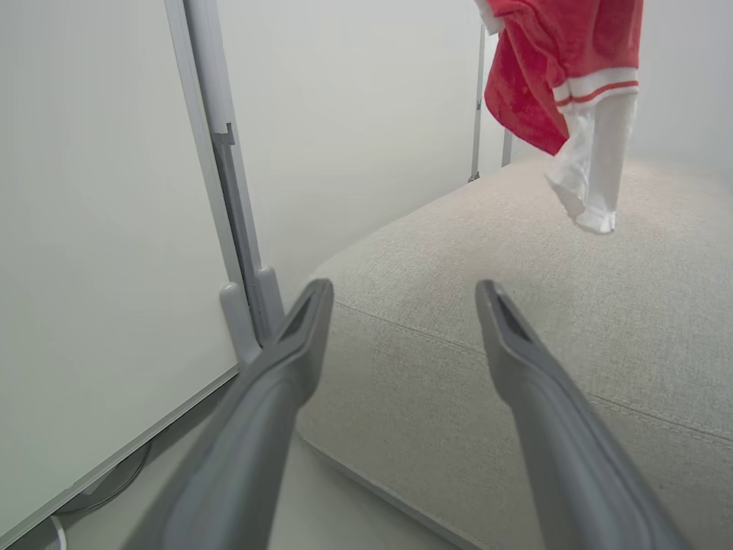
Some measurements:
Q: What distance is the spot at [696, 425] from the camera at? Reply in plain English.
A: 0.233 meters, roughly.
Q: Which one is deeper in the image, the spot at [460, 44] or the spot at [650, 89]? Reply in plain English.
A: the spot at [460, 44]
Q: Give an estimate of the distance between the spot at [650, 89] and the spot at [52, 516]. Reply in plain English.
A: Around 1.591 meters.
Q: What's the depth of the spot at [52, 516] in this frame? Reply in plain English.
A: Depth: 0.582 meters.
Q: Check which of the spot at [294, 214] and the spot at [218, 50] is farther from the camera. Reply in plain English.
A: Probably the spot at [294, 214].
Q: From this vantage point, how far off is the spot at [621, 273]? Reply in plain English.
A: I'd estimate 0.365 meters.
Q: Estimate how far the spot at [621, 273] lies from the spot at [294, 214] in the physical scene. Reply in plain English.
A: Roughly 0.599 meters in a straight line.
